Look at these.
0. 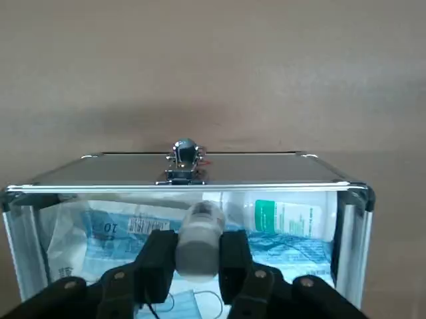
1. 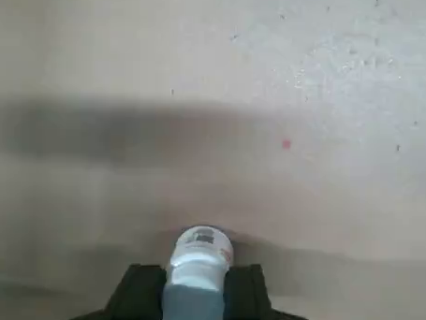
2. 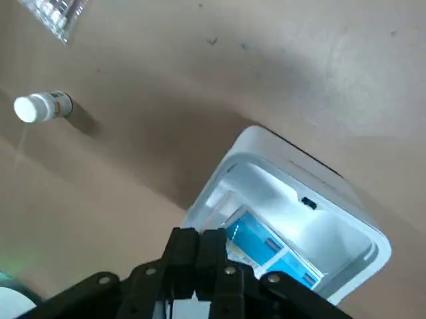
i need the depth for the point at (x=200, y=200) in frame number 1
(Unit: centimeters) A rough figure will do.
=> Depth: 20cm.
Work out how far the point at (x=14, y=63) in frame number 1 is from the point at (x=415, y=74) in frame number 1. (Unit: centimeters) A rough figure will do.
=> Best guess: 21cm.
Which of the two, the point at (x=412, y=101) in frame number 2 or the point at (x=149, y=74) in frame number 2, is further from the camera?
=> It would be the point at (x=149, y=74) in frame number 2.
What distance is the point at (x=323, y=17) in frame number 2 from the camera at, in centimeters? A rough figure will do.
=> 25cm from the camera.
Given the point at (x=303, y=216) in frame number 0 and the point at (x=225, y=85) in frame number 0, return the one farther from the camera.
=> The point at (x=225, y=85) in frame number 0 is further away.
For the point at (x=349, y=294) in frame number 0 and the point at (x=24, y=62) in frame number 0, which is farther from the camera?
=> The point at (x=24, y=62) in frame number 0.
